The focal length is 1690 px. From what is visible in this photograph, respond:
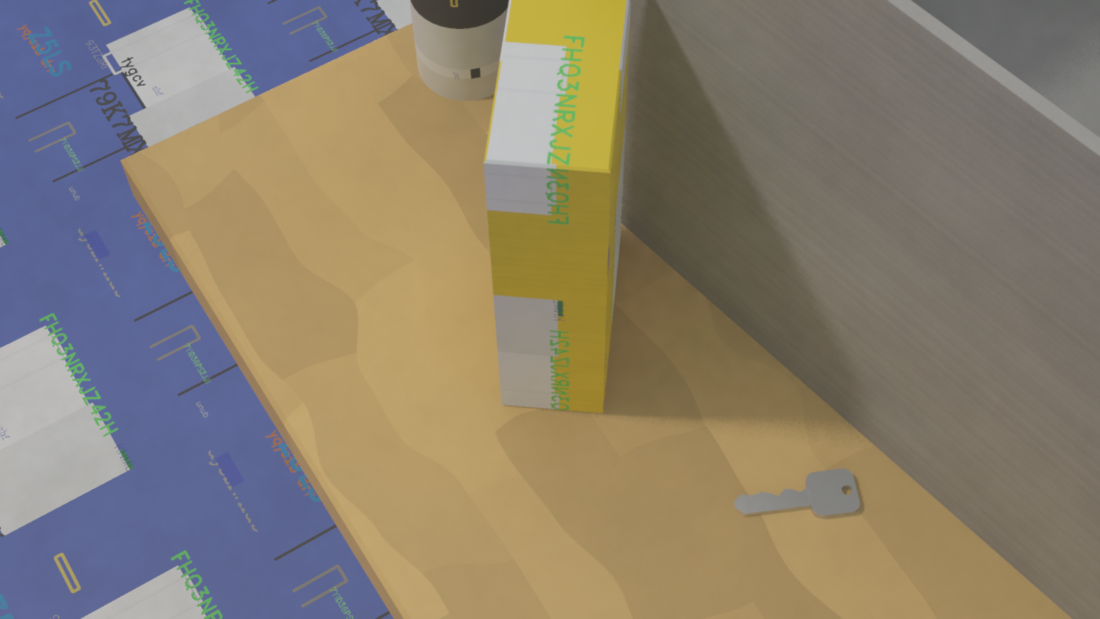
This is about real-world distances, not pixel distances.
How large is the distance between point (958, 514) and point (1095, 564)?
0.214 feet

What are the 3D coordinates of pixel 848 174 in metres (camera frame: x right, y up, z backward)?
(0.098, 0.044, -0.554)

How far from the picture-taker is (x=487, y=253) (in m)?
0.705

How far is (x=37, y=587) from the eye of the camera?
134.4 centimetres

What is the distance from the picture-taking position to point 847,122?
0.537 metres

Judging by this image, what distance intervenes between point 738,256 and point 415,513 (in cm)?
15.8

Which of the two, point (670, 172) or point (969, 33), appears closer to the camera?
point (670, 172)

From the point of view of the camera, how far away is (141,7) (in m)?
1.671

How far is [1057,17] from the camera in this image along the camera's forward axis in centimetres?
76.6

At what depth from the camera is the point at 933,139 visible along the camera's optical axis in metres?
0.507

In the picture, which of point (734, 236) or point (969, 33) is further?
point (969, 33)

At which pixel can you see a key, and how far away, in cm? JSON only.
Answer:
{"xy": [813, 496], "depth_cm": 64.0}

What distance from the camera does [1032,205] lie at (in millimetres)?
489

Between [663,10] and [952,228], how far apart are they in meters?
0.129

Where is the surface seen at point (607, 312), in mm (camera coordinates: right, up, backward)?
(21, -1, -618)

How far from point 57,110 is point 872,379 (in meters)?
1.161

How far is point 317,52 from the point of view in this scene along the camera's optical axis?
163.7 centimetres

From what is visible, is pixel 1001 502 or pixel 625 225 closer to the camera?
pixel 1001 502
